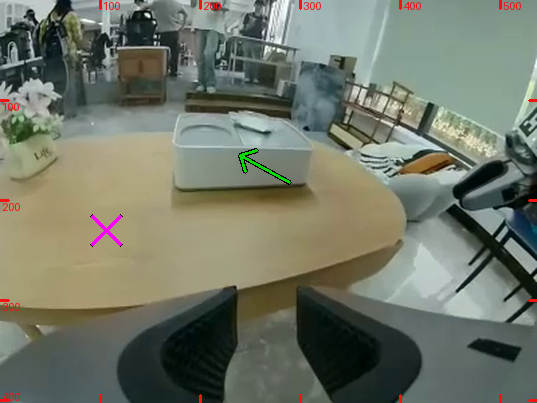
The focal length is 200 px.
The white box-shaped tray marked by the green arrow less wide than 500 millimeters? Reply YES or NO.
YES.
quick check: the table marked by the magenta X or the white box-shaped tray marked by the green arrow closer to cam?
The table.
